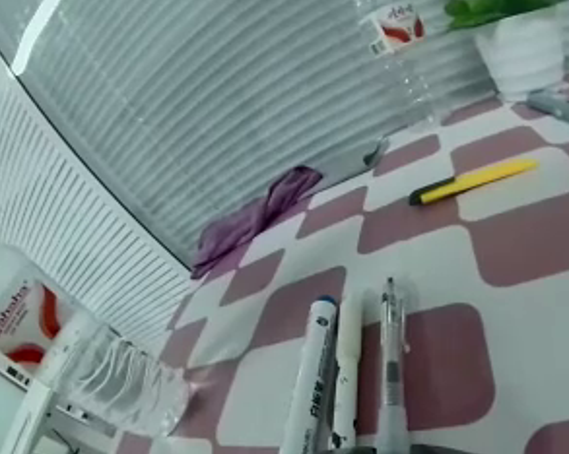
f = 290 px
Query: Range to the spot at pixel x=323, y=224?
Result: 0.315m
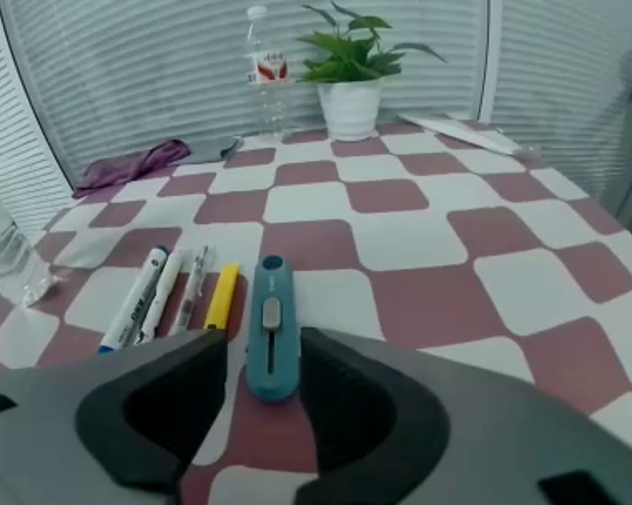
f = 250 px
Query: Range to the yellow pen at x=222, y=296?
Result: 0.181m
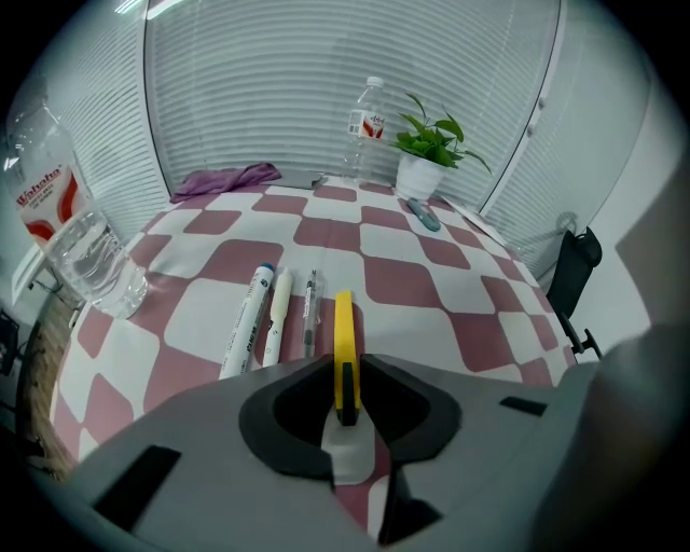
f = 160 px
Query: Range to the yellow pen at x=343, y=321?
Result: 0.127m
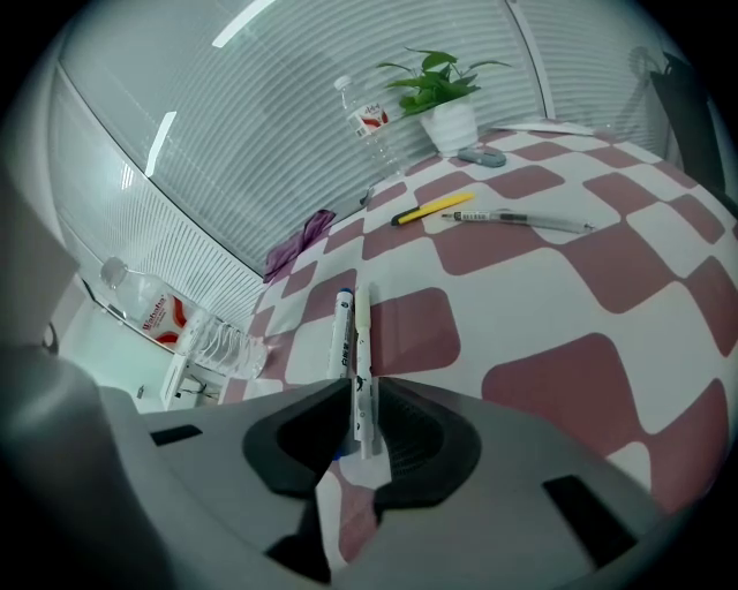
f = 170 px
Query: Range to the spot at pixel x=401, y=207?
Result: 0.242m
